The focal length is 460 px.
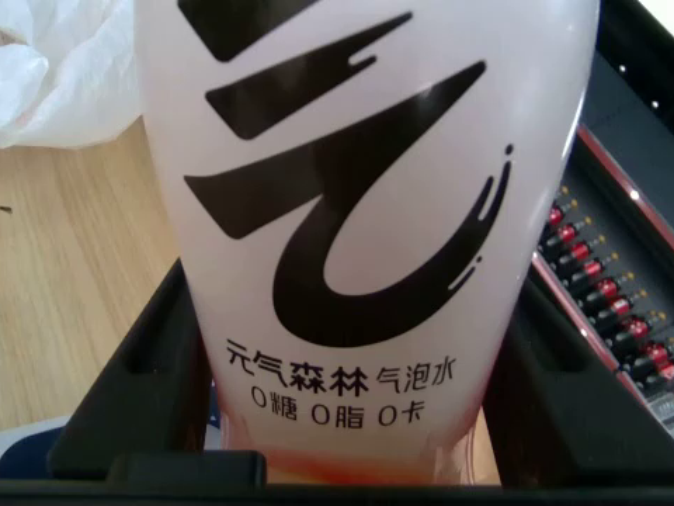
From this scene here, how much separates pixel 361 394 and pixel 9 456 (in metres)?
0.079

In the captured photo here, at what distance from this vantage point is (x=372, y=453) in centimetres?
8.3

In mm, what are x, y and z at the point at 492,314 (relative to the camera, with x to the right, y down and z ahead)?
(25, 10, 77)

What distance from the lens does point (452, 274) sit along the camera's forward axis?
0.068 metres

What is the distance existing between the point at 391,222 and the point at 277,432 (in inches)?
1.82

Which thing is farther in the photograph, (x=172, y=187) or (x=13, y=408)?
(x=13, y=408)

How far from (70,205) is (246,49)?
0.846 feet

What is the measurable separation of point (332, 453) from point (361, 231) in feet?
0.147

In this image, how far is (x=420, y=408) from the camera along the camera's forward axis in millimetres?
80

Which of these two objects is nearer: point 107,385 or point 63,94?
point 107,385

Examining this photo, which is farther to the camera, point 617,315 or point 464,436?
point 617,315

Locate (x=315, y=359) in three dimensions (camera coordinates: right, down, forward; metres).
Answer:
(-0.004, 0.017, 0.072)

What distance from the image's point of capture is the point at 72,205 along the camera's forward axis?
10.40 inches

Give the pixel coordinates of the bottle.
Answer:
[348, 211]

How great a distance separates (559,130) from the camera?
6.4 cm

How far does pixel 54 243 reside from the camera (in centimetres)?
23.3

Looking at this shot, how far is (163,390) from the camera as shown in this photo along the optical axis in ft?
0.237

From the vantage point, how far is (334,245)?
63 millimetres
